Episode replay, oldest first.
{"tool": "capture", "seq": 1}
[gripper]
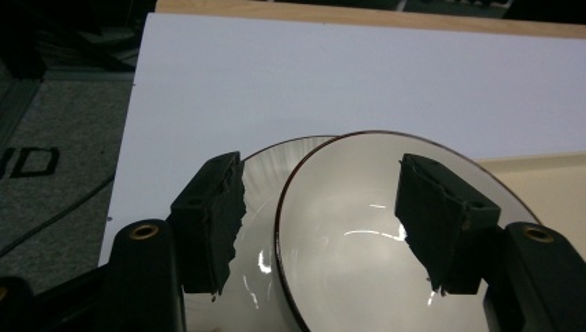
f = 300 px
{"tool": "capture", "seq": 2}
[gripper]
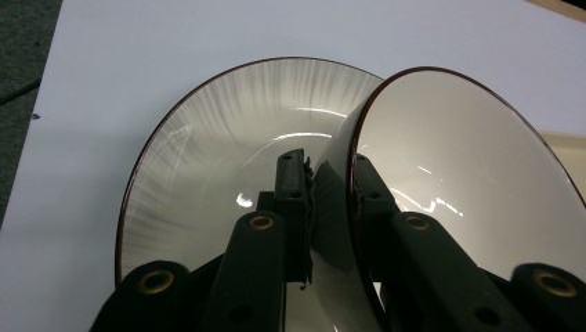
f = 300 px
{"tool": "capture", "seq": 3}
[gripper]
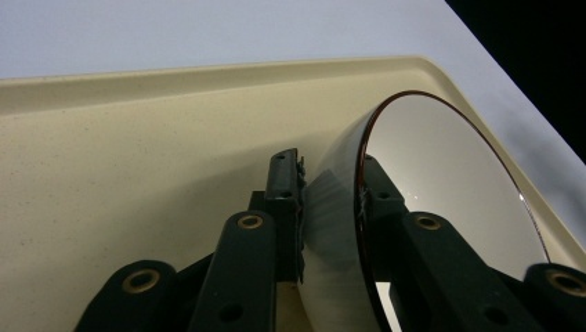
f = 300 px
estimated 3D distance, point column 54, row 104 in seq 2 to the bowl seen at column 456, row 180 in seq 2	21.1 cm.
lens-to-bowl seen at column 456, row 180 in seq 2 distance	18.0 cm.
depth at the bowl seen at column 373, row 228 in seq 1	18.3 cm.
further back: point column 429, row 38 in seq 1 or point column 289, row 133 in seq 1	Point column 429, row 38 in seq 1.
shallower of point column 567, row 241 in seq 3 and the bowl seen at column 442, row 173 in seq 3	The bowl seen at column 442, row 173 in seq 3.
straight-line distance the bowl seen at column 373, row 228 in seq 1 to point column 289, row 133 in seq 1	9.5 cm.
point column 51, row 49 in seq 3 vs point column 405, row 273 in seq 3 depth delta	6.6 cm.
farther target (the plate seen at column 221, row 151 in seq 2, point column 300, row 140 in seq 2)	Point column 300, row 140 in seq 2.
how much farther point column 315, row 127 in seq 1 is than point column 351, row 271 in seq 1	7.1 cm.
